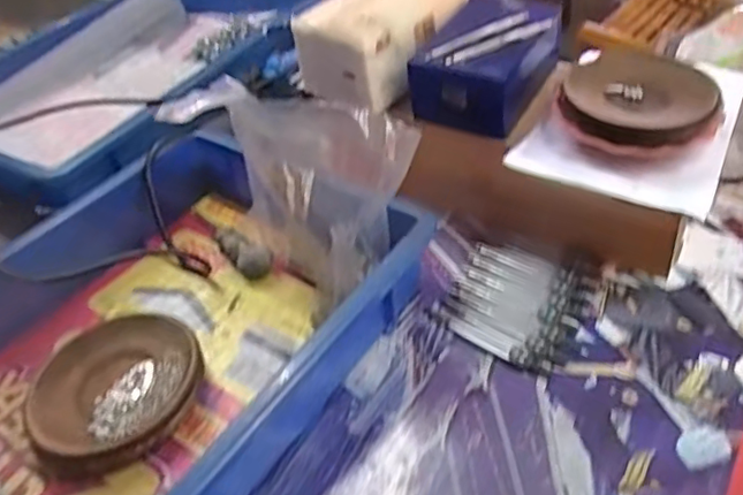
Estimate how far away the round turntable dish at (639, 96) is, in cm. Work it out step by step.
Edge pixels: (558, 93), (722, 120)
Actual size ~ 13.7 cm
Size in the image = sqrt((722 - 558)**2 + (120 - 93)**2) = 166 px
Focal length ~ 660 px
Depth = focal length * actual size / size in the image = 660 * 13.7 / 166 = 54.5 cm
